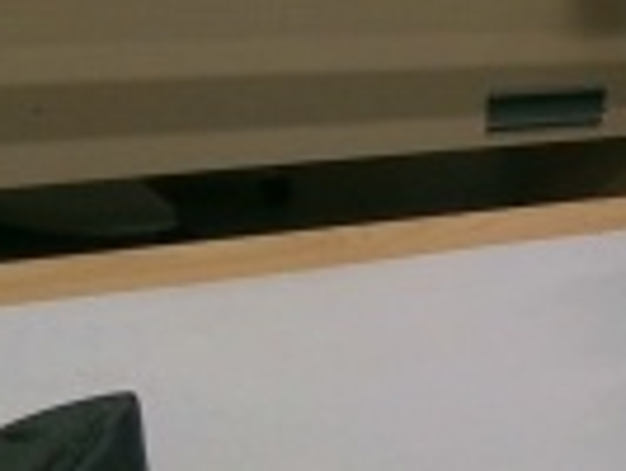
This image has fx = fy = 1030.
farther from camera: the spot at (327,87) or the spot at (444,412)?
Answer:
spot at (327,87)
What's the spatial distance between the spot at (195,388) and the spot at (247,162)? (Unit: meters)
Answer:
1.19
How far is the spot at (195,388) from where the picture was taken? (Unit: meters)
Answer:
0.36
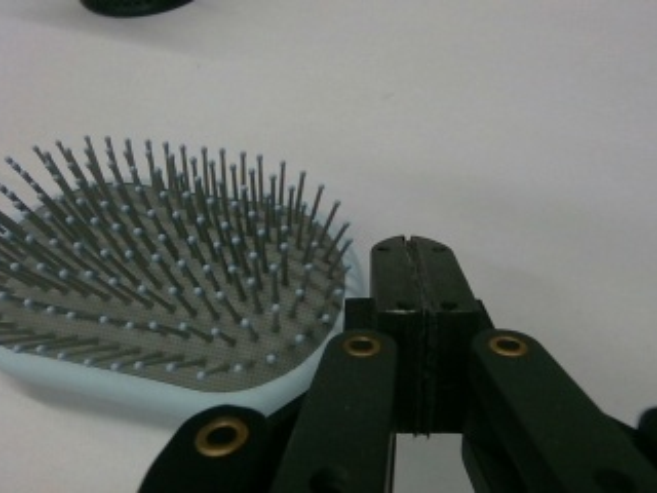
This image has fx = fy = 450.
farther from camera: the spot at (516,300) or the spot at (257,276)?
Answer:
spot at (516,300)
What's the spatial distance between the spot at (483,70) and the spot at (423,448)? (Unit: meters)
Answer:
0.17
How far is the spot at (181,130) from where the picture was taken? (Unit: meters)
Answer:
0.20
